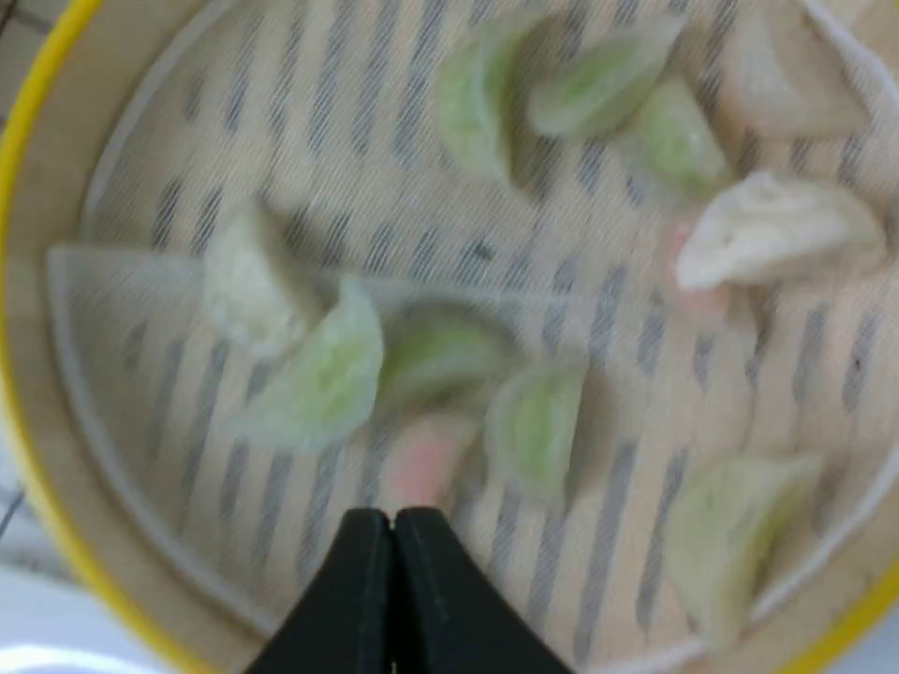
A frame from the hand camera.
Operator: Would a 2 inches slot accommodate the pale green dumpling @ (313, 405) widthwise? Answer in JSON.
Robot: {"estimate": true}
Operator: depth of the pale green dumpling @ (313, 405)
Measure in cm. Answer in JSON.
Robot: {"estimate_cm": 23.7}
